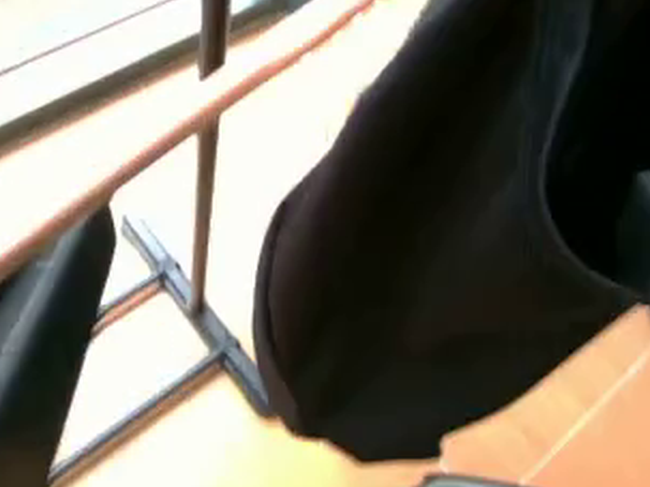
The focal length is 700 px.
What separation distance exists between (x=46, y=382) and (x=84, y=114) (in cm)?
122.0

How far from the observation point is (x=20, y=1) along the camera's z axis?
44.29 inches

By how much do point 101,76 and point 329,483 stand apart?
79.3 centimetres

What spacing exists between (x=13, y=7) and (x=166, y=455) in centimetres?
76.5

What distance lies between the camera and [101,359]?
1083mm

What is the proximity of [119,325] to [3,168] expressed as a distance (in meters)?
0.348

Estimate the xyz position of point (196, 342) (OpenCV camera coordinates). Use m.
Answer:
(-0.208, 0.156, 1.115)

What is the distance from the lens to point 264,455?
3.500 feet

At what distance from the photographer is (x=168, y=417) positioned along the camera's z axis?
1.067 metres

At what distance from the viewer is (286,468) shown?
3.492 ft

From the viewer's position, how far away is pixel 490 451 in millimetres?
1129

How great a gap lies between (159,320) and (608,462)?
30.44 inches

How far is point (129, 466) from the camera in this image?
3.364 feet

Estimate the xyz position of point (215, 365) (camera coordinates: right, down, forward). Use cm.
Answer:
(-17.5, 19.3, 110.7)

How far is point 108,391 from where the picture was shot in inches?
41.68

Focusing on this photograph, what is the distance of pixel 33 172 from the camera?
118.3cm

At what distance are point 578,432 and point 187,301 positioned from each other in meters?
0.685

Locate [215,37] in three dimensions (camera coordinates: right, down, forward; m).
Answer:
(-0.082, -0.154, 0.511)
